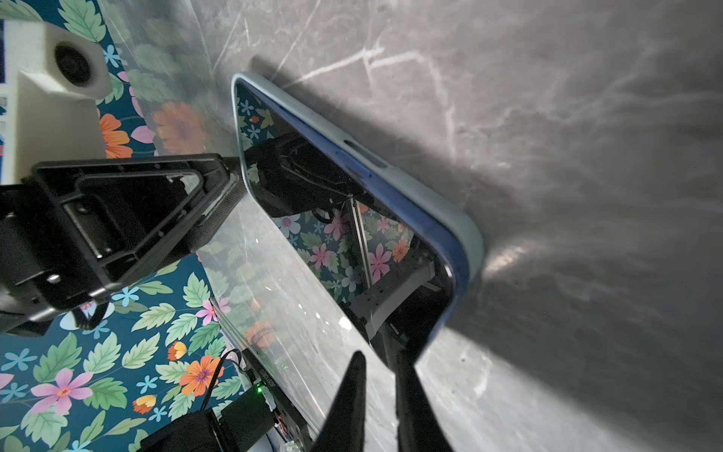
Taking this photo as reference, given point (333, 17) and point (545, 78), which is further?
point (333, 17)

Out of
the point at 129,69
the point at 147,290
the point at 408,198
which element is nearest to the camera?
the point at 408,198

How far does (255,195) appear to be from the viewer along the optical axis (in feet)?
0.493

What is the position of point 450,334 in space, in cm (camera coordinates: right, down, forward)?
(3.0, 4.4, 10.3)

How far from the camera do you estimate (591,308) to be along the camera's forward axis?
65mm

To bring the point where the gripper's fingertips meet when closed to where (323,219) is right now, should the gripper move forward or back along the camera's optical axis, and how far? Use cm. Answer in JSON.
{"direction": "forward", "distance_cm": 3.1}

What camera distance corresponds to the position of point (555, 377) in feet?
0.255

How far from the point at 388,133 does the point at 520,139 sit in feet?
0.141

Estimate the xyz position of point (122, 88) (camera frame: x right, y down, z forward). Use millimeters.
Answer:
(-466, -222, 462)

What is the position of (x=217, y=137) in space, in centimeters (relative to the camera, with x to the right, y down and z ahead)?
(-13.7, -6.5, 21.5)

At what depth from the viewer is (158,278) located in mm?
534

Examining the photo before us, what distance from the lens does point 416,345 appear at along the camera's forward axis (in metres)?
0.102

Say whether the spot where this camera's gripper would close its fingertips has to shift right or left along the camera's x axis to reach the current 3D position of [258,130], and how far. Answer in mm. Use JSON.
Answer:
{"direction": "left", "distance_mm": 62}

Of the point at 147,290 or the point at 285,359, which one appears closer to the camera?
the point at 285,359

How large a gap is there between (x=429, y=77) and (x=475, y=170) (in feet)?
0.095

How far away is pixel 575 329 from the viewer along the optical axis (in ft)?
0.227

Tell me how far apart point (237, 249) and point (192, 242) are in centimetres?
10.6

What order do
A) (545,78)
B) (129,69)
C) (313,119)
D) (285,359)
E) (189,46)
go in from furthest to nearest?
1. (129,69)
2. (285,359)
3. (189,46)
4. (313,119)
5. (545,78)

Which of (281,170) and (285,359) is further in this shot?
(285,359)

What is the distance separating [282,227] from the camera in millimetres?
142

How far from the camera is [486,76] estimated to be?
0.211ft

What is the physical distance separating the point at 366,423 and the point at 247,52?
246mm

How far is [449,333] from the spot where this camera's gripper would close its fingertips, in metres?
0.032

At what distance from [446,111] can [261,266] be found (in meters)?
0.228

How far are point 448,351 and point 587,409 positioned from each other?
0.045 metres

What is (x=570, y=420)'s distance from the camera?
7.9 centimetres

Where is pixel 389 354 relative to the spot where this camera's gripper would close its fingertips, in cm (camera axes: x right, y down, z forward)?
(0.7, 0.5, 1.5)
